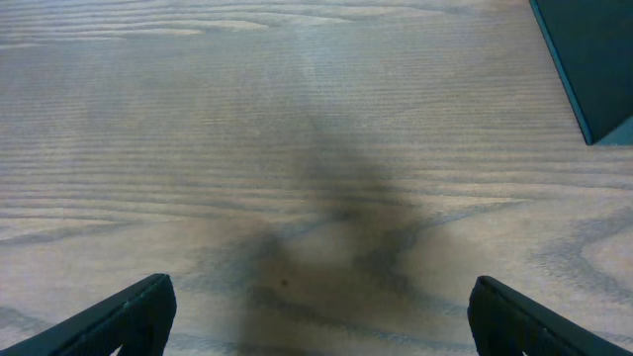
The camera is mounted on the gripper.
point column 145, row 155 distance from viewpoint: 235 mm
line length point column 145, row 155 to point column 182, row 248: 81 mm
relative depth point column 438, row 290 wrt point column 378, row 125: -52 mm
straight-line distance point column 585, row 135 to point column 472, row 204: 99 mm
